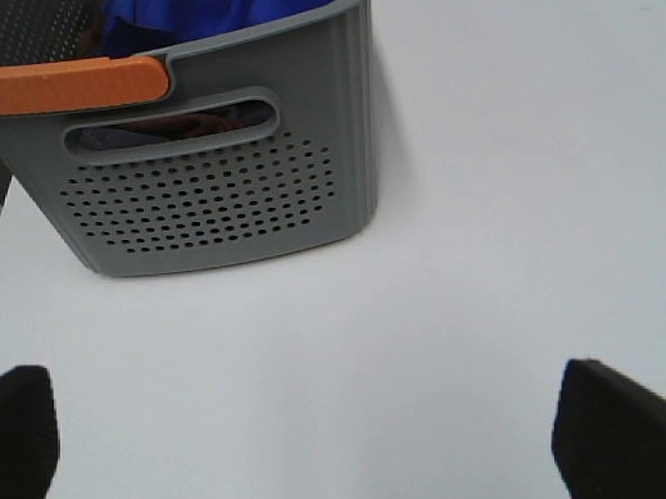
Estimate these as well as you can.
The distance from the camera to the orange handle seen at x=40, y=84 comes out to 31.5 centimeters.
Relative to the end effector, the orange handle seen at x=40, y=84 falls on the left.
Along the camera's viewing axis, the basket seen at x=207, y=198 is 40.2 centimeters out.
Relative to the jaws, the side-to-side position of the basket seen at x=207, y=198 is 5.8 centimeters left.
